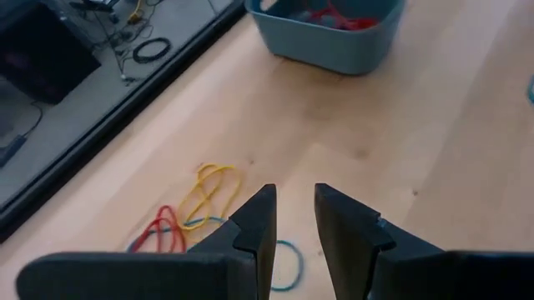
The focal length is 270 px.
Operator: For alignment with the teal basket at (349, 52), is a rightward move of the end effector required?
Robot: Yep
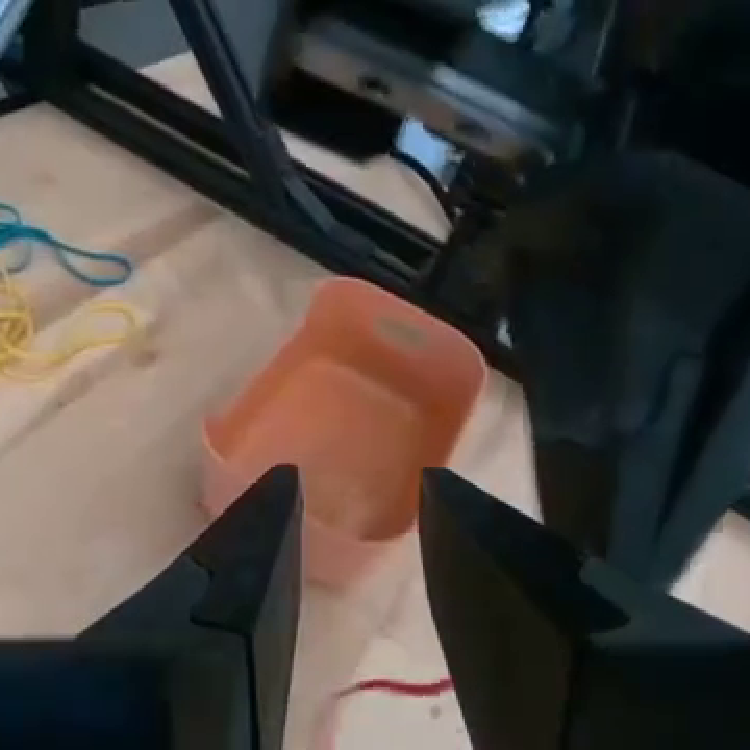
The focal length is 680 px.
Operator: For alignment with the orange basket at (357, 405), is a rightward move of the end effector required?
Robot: Yep
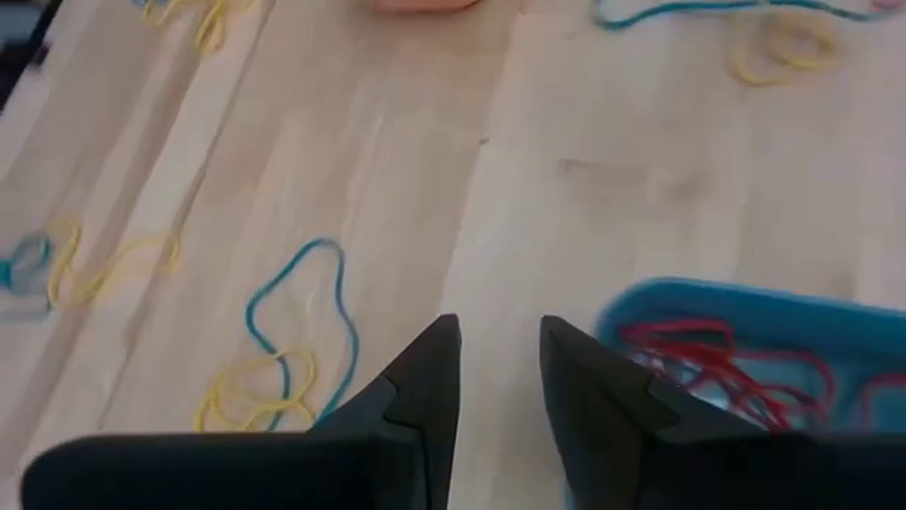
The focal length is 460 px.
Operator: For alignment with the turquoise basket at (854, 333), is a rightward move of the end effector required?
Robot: Yep
